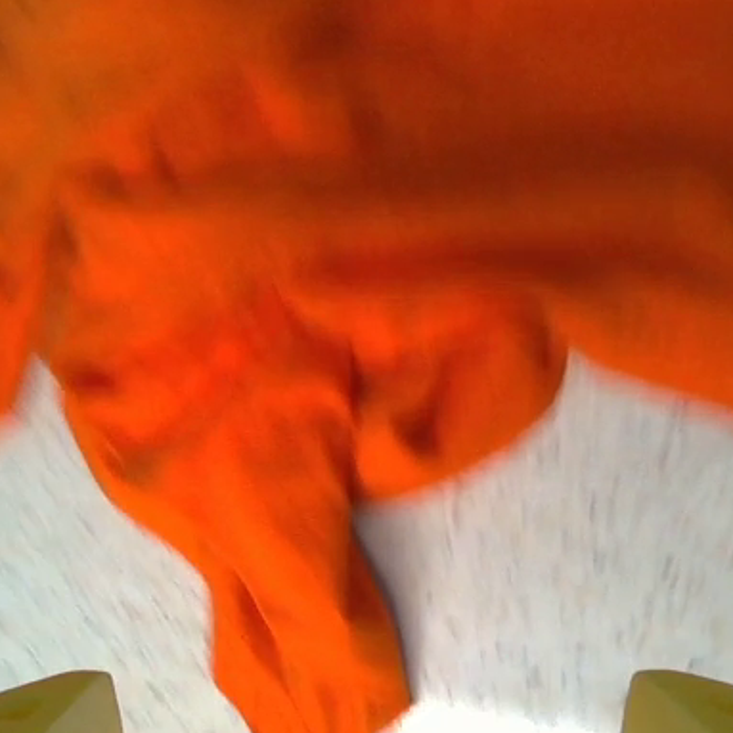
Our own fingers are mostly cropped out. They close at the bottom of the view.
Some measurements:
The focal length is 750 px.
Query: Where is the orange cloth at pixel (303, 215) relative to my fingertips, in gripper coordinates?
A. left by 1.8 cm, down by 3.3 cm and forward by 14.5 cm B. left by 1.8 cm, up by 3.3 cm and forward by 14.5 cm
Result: B.
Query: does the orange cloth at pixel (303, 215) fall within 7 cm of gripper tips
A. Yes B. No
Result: B.
